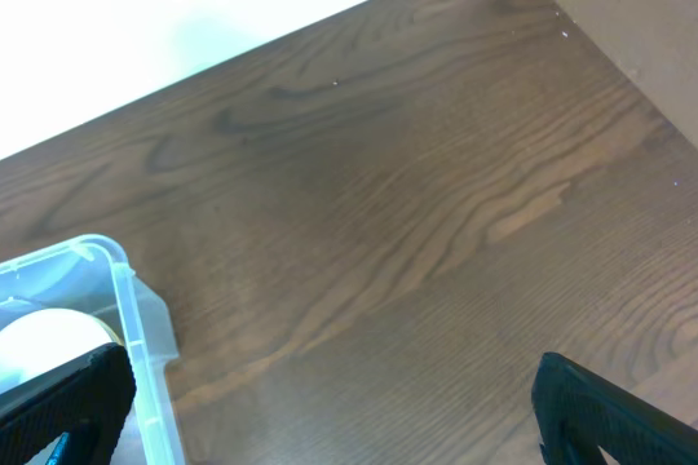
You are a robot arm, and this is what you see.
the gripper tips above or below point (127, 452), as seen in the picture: above
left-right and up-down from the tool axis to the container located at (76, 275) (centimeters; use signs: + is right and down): [-19.3, 9.3]
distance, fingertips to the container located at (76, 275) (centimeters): 29.5
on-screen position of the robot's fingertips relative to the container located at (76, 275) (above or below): below
